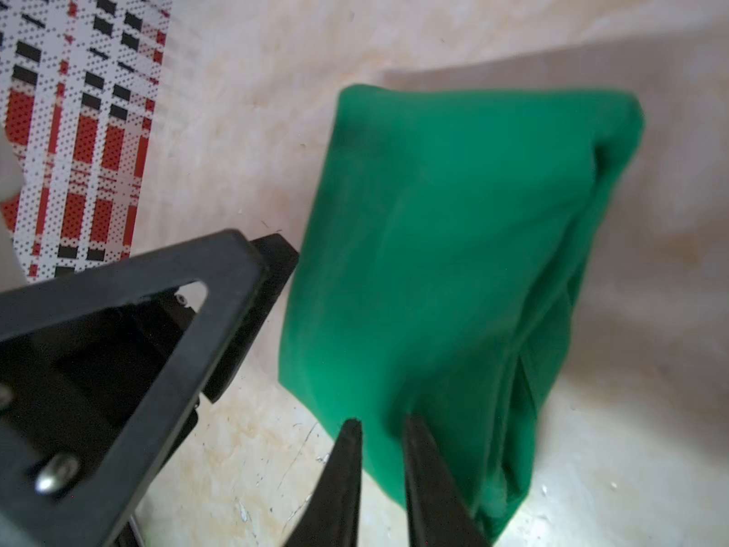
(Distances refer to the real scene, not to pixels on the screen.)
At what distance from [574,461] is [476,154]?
0.410ft

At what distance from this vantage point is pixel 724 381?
3.81 inches

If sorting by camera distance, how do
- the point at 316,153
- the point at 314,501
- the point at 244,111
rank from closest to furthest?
the point at 314,501 → the point at 316,153 → the point at 244,111

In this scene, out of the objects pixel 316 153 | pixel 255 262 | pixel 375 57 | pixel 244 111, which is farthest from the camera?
pixel 244 111

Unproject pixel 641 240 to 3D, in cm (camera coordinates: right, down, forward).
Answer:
(10.8, -1.2, 11.2)

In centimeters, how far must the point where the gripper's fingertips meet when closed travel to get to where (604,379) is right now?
9.5

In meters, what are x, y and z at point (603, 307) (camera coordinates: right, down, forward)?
(0.097, 0.013, 0.119)

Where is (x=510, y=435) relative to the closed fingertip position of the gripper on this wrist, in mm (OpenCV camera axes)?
(58, 16, 34)

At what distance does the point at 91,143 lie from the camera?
20.49 inches

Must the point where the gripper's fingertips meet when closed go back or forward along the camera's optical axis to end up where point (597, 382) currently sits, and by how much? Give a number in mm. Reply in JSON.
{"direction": "forward", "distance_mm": 24}

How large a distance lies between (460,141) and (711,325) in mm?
109

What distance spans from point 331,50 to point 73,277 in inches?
9.30

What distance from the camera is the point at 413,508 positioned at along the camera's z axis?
0.072 meters

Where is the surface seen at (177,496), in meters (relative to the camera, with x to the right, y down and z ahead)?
(-0.201, 0.225, 0.348)

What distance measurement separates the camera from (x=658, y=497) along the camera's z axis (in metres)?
0.106

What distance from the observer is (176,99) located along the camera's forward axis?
0.453m

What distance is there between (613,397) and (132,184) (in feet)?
2.328

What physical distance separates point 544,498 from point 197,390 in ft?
0.471

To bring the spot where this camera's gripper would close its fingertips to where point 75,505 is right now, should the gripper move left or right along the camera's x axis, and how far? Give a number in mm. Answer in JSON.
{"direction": "left", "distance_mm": 70}

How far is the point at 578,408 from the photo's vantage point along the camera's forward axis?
12.3 centimetres

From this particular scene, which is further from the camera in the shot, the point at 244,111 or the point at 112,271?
the point at 244,111

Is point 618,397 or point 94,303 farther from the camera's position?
point 618,397

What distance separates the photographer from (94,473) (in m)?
0.078

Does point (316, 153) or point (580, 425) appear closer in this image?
point (580, 425)

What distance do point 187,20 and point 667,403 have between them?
2.078ft

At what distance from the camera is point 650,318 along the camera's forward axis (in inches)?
4.33

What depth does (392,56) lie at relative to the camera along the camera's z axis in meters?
0.200
